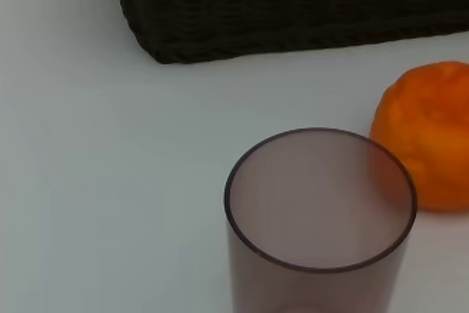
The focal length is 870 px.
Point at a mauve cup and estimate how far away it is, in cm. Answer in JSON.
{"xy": [322, 203], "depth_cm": 37.7}
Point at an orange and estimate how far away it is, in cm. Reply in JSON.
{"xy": [452, 119], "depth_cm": 41.6}
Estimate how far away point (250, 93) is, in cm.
50.0
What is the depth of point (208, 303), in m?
0.423
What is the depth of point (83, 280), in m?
0.435
